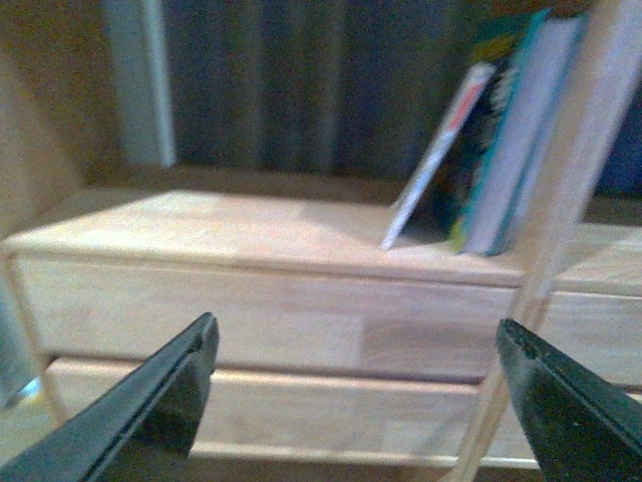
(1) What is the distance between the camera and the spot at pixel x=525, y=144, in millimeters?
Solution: approx. 397 mm
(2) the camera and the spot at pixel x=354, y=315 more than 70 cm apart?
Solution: no
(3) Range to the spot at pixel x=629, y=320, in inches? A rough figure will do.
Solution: approx. 18 in
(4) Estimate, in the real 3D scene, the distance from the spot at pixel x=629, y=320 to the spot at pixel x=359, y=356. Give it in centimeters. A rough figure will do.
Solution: approx. 31 cm
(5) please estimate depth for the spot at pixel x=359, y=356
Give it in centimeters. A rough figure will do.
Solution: approx. 48 cm
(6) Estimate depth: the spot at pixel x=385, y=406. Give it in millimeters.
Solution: approx. 516 mm
